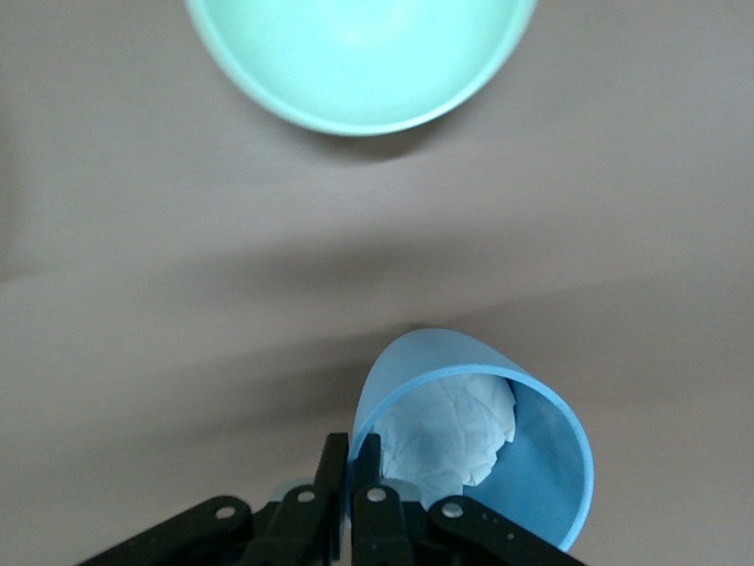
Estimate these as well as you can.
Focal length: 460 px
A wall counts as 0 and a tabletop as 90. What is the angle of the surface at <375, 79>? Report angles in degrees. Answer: 64
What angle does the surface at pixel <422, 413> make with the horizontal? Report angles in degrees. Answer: 21
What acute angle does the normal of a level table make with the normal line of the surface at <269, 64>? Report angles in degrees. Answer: 55
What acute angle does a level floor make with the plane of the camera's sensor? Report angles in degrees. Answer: 12
